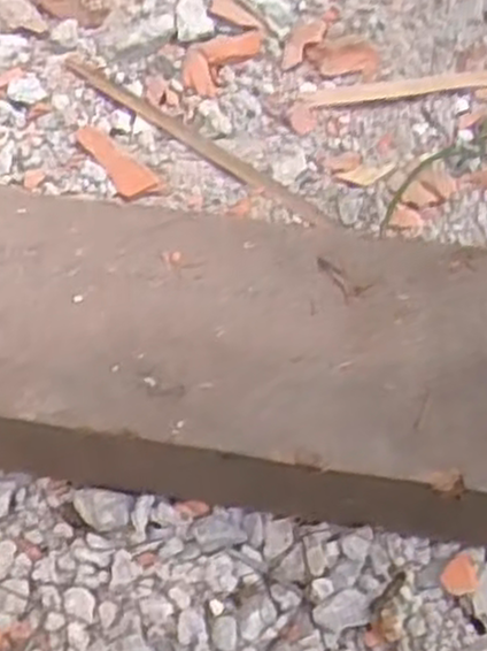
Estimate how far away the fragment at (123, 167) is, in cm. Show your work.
Opposite edges: (76, 131), (153, 192)
Actual span ≈ 6.2 cm
Apparent span = √((153 - 76)² + (192 - 131)²) = 98 px
Focal length ≈ 900 px
Depth = focal length × actual span / apparent span = 900 × 6.2 / 98 = 56.9 cm
